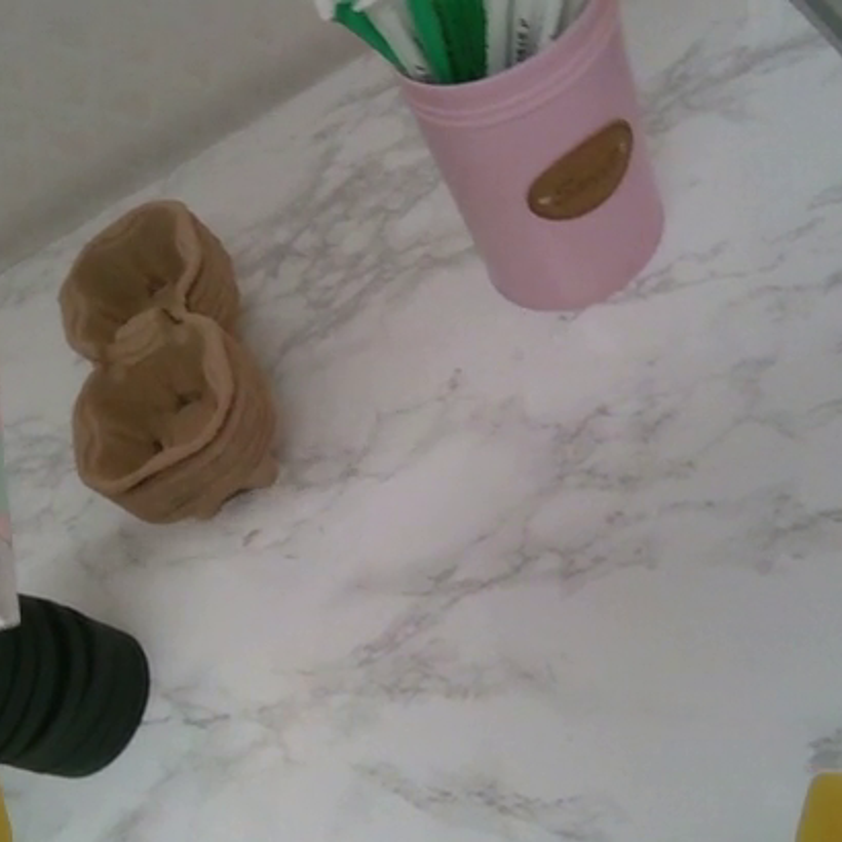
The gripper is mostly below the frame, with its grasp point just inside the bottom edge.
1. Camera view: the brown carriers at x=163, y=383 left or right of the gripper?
Left, as far as I can tell.
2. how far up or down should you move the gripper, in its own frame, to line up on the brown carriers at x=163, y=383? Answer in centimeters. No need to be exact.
Go 7 cm down.
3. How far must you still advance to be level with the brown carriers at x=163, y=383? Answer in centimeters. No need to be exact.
40 cm along the approach axis.
